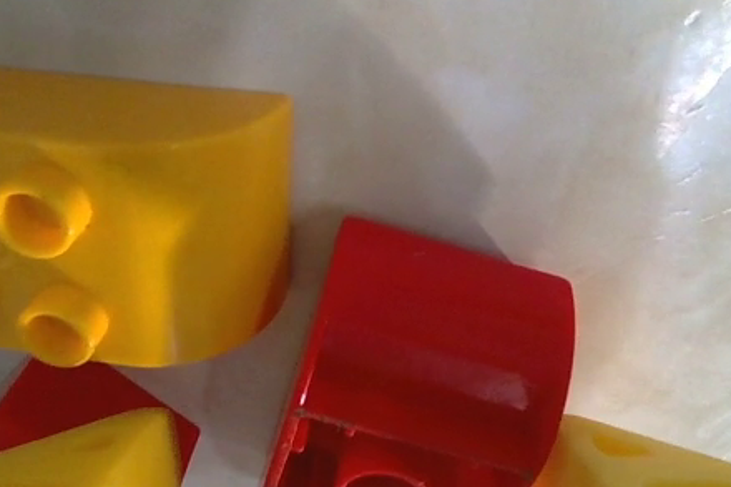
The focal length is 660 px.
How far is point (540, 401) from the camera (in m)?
0.079
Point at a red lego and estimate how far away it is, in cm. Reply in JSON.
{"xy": [427, 368], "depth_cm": 7.9}
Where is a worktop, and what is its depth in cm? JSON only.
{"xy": [577, 2], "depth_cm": 7.4}
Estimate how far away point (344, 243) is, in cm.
8.4
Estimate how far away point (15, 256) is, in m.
0.074
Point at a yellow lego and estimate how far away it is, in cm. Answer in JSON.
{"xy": [78, 218], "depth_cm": 7.0}
